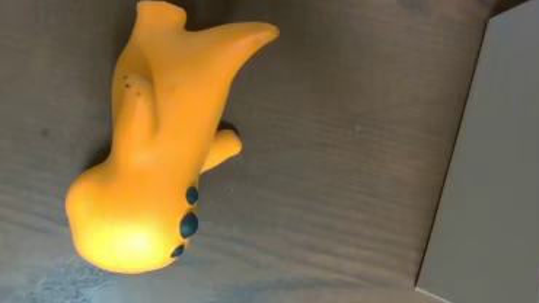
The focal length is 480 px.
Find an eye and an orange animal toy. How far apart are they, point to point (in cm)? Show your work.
Eye: pixel (188, 222), depth: about 23.5 cm
Orange animal toy: pixel (133, 194), depth: about 22.6 cm
Gap in the image plane: about 2.9 cm
Depth gap = 23.5 - 22.6 = 0.9 cm
Total distance = sqrt(gap in the image plane^2 + depth gap^2) = sqrt(2.9^2 + 0.9^2) = 3.0 cm
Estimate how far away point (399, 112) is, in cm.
30.8
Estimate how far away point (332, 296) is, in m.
0.31
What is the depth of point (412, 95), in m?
0.31
